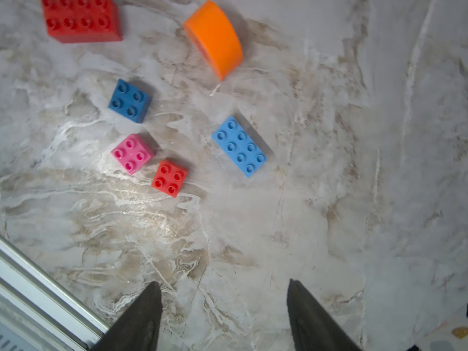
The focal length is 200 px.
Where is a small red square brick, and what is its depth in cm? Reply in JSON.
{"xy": [170, 175], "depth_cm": 23.1}
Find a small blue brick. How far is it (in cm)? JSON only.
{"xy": [237, 144], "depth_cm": 22.9}
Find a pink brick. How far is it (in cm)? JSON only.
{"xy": [132, 153], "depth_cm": 22.3}
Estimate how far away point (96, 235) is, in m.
0.257
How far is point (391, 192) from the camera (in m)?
0.275
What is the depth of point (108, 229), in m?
0.257
